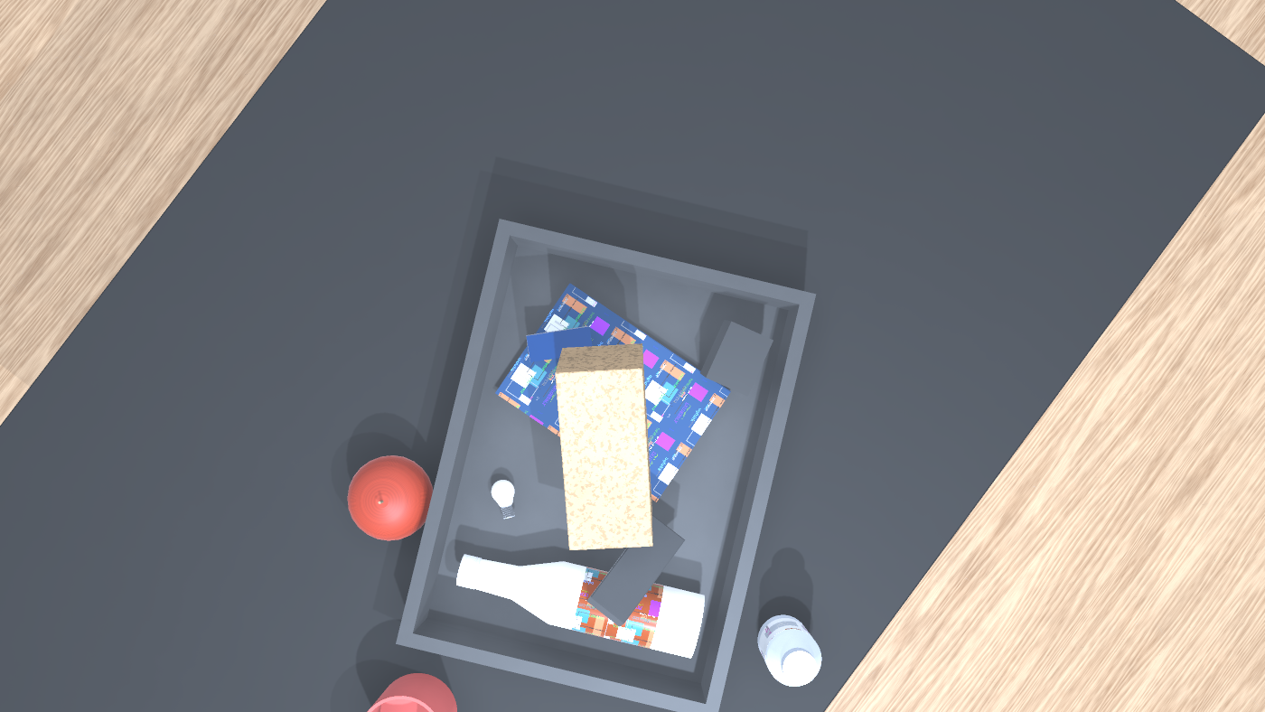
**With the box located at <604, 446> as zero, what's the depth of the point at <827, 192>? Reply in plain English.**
Seen from the camera, the point at <827, 192> lies further off than the box located at <604, 446> by about 164 mm.

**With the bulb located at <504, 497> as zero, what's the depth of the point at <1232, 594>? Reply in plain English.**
Seen from the camera, the point at <1232, 594> lies further off than the bulb located at <504, 497> by about 721 mm.

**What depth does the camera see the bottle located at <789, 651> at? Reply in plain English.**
Seen from the camera, the bottle located at <789, 651> lies at a depth of 987 mm.

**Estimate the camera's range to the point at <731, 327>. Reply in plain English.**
The camera's distance to the point at <731, 327> comes out to 1022 mm.

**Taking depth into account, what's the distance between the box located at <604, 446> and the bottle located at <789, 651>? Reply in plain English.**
The segment joining the box located at <604, 446> and the bottle located at <789, 651> has a length of 252 mm.

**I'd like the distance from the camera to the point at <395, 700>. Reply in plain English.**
Looking through the camera, the point at <395, 700> is about 1080 mm away.

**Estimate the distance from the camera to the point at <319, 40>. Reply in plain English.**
The distance from the camera to the point at <319, 40> is 1106 mm.

